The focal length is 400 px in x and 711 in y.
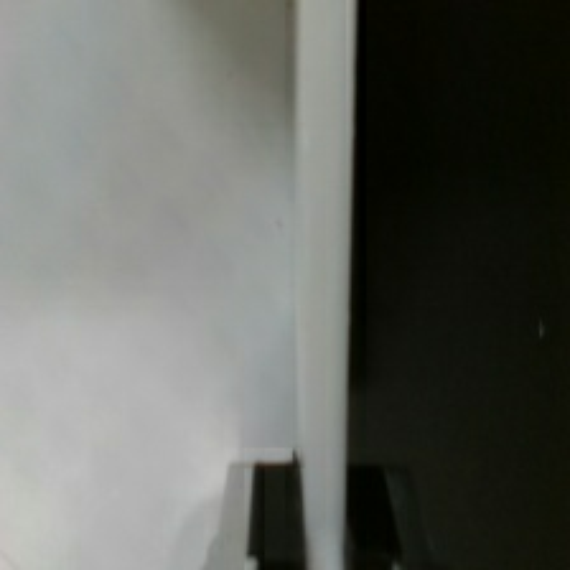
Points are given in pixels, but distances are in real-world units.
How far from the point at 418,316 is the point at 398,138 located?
2.5 centimetres

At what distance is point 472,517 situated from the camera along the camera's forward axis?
4.31 inches

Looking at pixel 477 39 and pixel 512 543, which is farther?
pixel 512 543

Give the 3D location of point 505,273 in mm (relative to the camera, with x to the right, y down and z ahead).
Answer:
(52, -1, 96)

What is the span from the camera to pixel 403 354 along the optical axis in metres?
0.099

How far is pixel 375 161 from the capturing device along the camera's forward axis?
0.295 ft

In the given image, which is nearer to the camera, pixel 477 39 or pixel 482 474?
pixel 477 39

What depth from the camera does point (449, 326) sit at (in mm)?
98

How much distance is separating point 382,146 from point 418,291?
0.022 meters

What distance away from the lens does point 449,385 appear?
101mm

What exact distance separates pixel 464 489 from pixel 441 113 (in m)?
0.057

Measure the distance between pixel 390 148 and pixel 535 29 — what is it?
0.109 ft

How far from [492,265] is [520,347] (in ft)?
0.051

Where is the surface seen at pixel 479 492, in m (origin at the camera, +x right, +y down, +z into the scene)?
(0.051, 0.032, 0.108)

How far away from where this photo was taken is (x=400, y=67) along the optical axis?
0.086 meters

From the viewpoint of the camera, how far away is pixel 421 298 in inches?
3.78

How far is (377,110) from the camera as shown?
0.288 feet

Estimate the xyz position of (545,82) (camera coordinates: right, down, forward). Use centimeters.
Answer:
(5.6, -2.4, 8.8)

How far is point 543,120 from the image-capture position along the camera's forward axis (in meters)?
0.090
